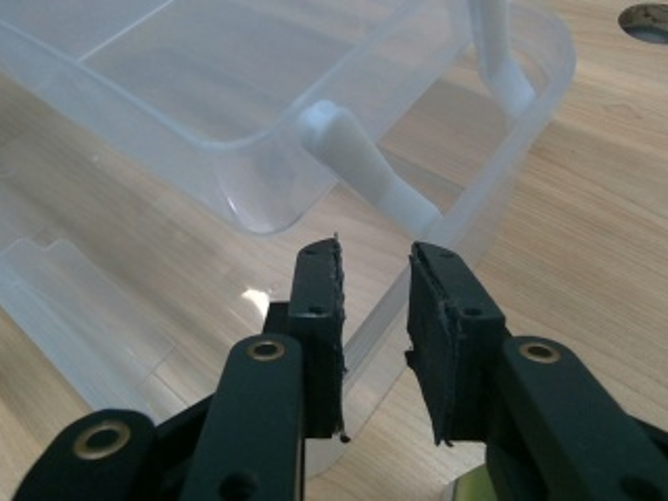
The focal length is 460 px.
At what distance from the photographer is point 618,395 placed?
0.614 ft

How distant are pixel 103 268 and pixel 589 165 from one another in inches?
10.91

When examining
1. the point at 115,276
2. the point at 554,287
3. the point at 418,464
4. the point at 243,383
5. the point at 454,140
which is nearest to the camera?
the point at 243,383

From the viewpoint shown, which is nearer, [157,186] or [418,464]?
[418,464]

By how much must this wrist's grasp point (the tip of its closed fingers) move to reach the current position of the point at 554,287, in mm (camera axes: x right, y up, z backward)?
(96, -11, -104)

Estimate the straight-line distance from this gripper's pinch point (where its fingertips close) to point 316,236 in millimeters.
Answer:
136

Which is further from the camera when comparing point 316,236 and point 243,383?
point 316,236

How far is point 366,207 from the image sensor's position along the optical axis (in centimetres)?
25.3

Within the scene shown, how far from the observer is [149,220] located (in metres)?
0.264

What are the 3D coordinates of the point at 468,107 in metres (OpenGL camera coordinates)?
(0.086, 0.091, -0.289)

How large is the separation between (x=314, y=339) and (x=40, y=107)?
355 millimetres

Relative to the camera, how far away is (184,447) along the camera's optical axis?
64 mm

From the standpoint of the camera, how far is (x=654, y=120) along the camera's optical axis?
0.268 m

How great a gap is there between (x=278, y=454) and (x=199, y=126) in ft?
0.921

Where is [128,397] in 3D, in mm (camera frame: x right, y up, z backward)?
(-94, -67, -207)

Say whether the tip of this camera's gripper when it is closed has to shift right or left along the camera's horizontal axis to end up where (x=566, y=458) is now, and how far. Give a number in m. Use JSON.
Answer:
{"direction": "right", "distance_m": 0.017}

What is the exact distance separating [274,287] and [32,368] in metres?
0.124

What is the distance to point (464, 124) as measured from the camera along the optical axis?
0.282 metres

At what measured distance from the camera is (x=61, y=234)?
26.5 centimetres

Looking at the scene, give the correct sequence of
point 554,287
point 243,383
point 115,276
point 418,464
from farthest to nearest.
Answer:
point 115,276 → point 554,287 → point 418,464 → point 243,383

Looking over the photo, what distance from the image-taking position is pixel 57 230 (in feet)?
0.877

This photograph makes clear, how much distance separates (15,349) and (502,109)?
11.96 inches

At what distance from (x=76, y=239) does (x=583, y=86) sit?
32.5 centimetres

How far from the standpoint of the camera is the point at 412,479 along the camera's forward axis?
0.583ft

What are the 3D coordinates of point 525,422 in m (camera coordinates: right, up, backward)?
(0.026, -0.023, -0.061)

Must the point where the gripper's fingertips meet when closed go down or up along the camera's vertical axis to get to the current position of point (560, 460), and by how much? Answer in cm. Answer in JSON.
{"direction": "down", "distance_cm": 1.8}

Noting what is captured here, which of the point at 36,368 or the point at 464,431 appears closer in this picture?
the point at 464,431
